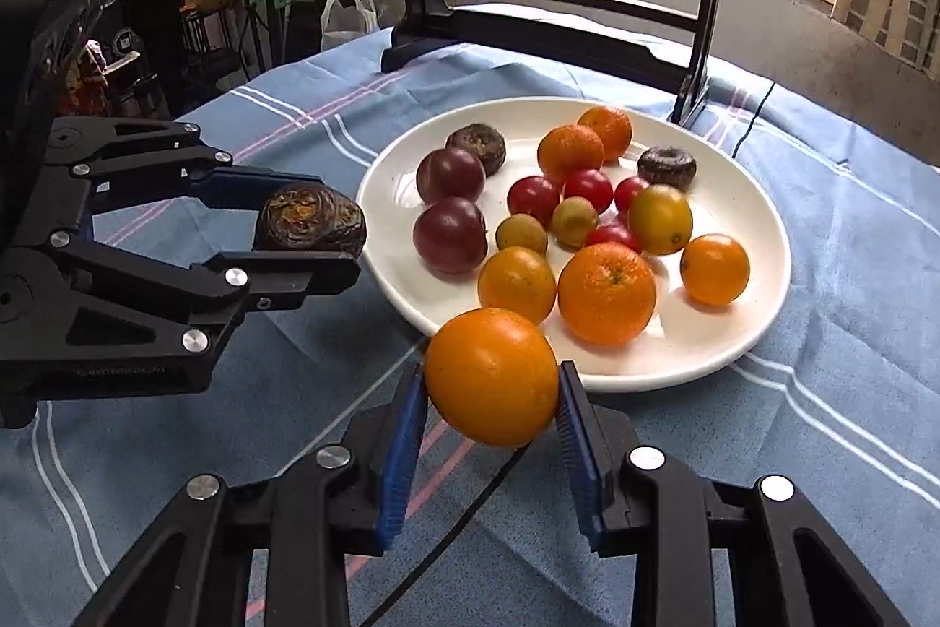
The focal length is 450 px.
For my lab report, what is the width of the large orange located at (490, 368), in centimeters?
3.5 centimeters
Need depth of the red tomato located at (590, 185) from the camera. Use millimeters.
259 millimeters
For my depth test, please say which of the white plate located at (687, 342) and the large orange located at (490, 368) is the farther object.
The white plate
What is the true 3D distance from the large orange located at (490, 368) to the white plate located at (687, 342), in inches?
5.3 inches
